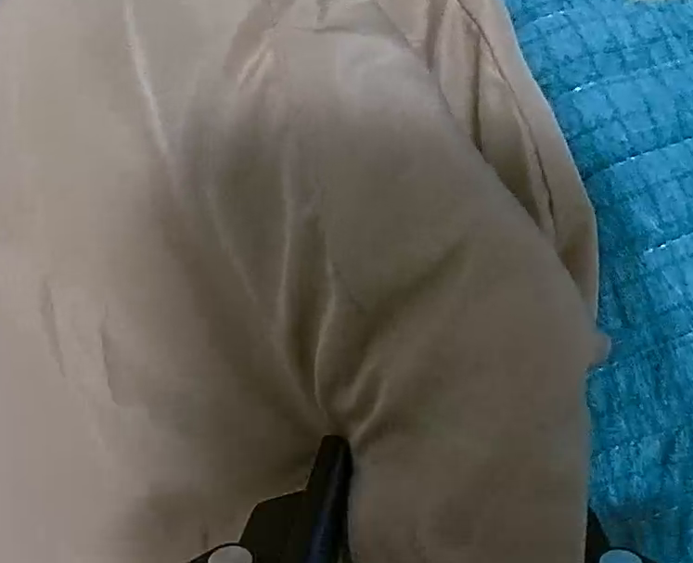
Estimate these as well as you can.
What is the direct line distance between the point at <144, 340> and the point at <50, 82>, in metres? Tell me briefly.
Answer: Between the point at <144, 340> and the point at <50, 82>, the distance is 0.090 m.
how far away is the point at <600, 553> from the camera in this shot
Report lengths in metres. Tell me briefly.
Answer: The z-distance from the camera to the point at <600, 553> is 0.075 m.
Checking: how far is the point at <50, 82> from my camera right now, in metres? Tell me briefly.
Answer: Relative to the camera, the point at <50, 82> sits at a depth of 0.155 m.
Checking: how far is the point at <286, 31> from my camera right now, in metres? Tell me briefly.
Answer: The point at <286, 31> has a depth from the camera of 0.118 m.
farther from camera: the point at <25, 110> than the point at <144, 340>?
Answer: yes
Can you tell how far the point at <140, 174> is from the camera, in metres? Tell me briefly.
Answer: From the viewpoint of this photo, the point at <140, 174> is 0.138 m away.
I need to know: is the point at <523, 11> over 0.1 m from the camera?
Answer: yes
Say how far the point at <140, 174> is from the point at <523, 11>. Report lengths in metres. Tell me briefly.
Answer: Straight-line distance, the point at <140, 174> to the point at <523, 11>: 0.103 m.
